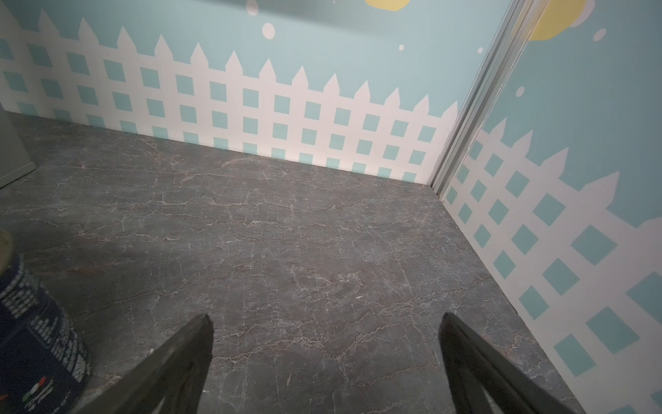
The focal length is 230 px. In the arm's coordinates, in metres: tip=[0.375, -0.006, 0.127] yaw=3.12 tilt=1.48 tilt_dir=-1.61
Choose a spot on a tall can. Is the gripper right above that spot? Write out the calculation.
Tall can: at (51, 351)
Going straight down, the gripper lands: below the picture
Offset right in the picture ≈ -0.143 m
Offset up in the picture ≈ 0.016 m
Picture right, in the arm's axes = (cos(yaw), sin(yaw)) = (cos(3.12), sin(3.12)) = (-1.000, 0.022)
Picture up, in the arm's axes = (-sin(yaw), cos(yaw)) = (-0.022, -1.000)
Move = offset right × picture right + offset up × picture up = -0.143 × (-1.000, 0.022) + 0.016 × (-0.022, -1.000) = (0.143, -0.019) m
New position = tip + move = (0.375, -0.006) + (0.143, -0.019) = (0.518, -0.025) m
Distance to move = √(0.143² + (-0.019)²) = 0.144 m
Lined up (within 0.02 m)? 0.144 ≥ 0.02, so no
